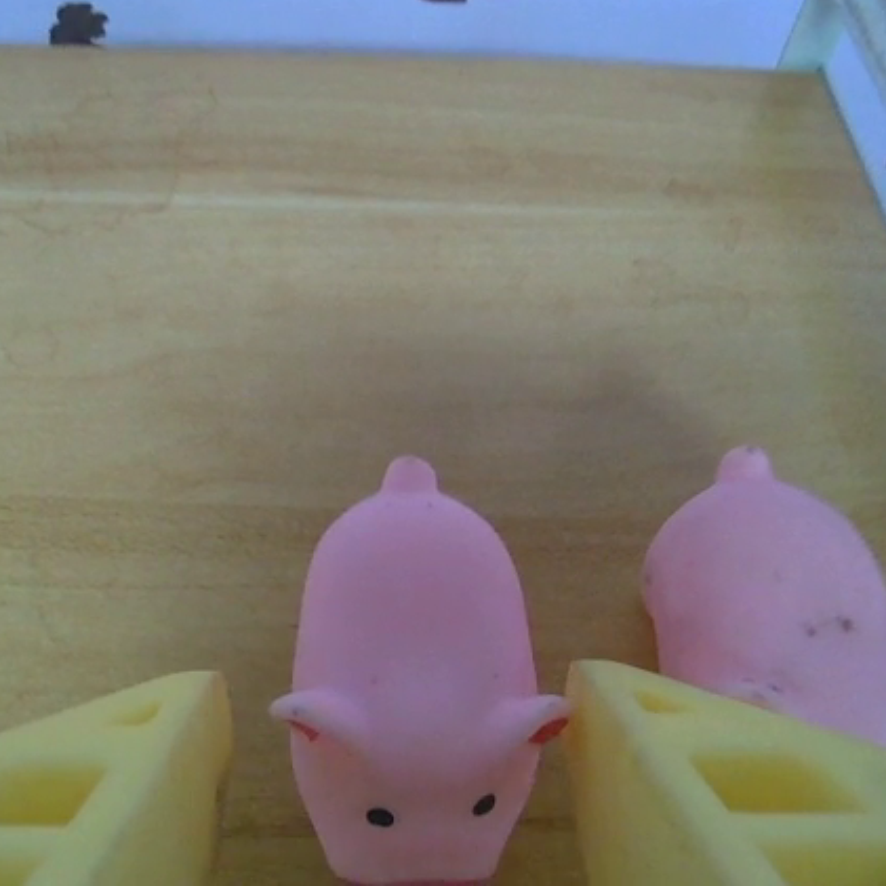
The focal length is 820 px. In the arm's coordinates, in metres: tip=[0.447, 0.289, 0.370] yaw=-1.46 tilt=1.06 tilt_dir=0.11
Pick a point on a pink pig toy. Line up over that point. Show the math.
Pink pig toy: pixel (415, 712)
Going straight down, the gripper lands at: (397, 703)
Error right in the image: about 0.001 m
Error up in the image: about -0.005 m
Image right, in the arm's axes = (cos(yaw), sin(yaw)) = (cos(-1.46), sin(-1.46)) = (0.111, -0.994)
Image up, in the arm's axes = (-sin(yaw), cos(yaw)) = (0.994, 0.111)
Move = error right * image right + error up * image up = 0.001 * (0.111, -0.994) + (-0.005) * (0.994, 0.111) = (-0.005, -0.002) m
Target = tip + move = (0.447, 0.289) + (-0.005, -0.002) = (0.442, 0.287) m
Distance to move = sqrt((-0.005)^2 + (-0.002)^2) = 0.005 m
Lined up before moving (within 0.02 m)? 0.005 < 0.02, so yes
